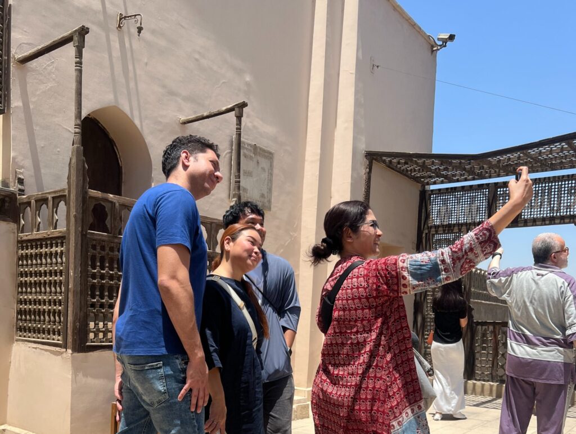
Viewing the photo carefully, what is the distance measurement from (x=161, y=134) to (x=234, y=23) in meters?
1.92

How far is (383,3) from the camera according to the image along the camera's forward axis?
9734 mm

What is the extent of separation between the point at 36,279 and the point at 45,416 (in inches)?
40.4

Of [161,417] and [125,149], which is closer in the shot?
[161,417]

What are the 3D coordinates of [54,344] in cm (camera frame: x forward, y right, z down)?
(448, -172, 94)

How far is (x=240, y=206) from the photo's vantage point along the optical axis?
135 inches

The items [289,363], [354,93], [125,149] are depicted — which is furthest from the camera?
[354,93]

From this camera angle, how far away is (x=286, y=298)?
3.43 m

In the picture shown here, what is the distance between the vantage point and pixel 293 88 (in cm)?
838

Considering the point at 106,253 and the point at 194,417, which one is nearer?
the point at 194,417

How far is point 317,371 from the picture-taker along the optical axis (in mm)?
2531

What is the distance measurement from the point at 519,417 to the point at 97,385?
306cm

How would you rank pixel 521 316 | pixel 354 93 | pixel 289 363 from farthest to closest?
1. pixel 354 93
2. pixel 521 316
3. pixel 289 363

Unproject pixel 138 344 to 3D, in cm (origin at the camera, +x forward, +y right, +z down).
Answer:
(200, -49, 42)

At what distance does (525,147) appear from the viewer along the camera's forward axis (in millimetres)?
7547

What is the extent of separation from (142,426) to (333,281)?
35.1 inches

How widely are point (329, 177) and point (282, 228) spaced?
1206mm

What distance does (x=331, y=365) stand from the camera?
234 centimetres

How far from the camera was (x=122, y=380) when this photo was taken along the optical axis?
7.47 ft

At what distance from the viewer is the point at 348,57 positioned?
8.92 metres

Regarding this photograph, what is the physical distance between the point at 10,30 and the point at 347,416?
4.20 m

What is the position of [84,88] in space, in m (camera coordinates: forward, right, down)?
(5.54, -1.85, -1.17)

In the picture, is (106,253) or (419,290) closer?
(419,290)
